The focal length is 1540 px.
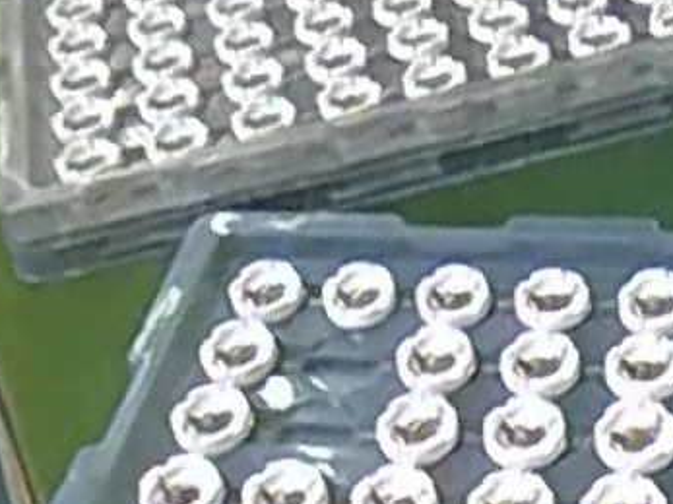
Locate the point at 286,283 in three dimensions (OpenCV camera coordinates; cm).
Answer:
(-1.6, 1.0, 49.9)

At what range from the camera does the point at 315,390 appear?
0.468m

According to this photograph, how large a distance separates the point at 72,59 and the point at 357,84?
0.398 feet

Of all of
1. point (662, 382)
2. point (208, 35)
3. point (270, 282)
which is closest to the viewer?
point (662, 382)

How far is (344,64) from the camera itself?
0.569 m

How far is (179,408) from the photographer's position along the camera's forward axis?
463mm

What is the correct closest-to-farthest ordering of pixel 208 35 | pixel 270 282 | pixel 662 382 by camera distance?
1. pixel 662 382
2. pixel 270 282
3. pixel 208 35

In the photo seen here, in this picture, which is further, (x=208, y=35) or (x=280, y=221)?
(x=208, y=35)

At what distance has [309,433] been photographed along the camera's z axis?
455 millimetres

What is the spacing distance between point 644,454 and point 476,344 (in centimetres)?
6.8

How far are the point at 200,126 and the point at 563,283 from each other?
15.7 cm

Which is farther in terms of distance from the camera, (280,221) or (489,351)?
(280,221)

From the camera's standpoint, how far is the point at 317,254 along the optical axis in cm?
50.9

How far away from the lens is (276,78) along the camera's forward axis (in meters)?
0.570

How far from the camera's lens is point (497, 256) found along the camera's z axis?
49.2cm

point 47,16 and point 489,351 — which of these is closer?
point 489,351

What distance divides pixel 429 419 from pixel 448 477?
0.023 metres

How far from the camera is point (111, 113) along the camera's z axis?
1.888ft

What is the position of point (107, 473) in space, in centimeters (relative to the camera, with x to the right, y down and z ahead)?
(-6.3, 6.2, 44.1)

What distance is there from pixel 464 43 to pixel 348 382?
161 millimetres

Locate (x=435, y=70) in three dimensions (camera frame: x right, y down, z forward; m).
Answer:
(0.036, -0.066, 0.556)

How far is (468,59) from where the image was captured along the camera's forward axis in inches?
22.03

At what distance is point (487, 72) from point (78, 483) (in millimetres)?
210
